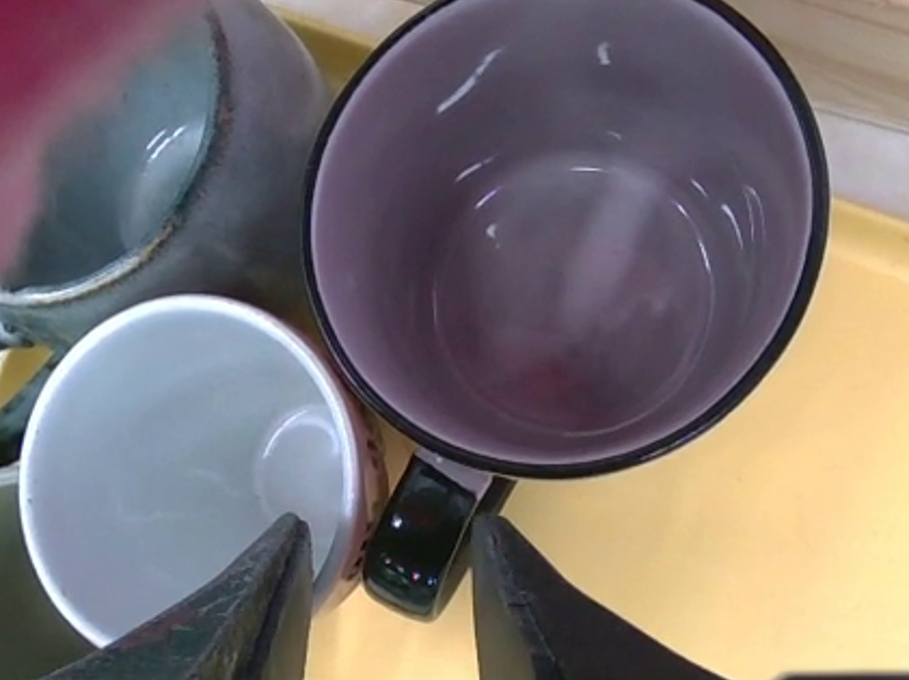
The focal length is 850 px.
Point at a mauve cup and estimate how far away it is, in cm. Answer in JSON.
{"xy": [568, 186], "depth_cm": 22.0}
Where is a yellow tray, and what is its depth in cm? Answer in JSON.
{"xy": [894, 510], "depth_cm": 20.6}
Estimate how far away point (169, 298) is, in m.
0.156
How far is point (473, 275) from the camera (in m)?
0.227
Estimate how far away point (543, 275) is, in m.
0.223
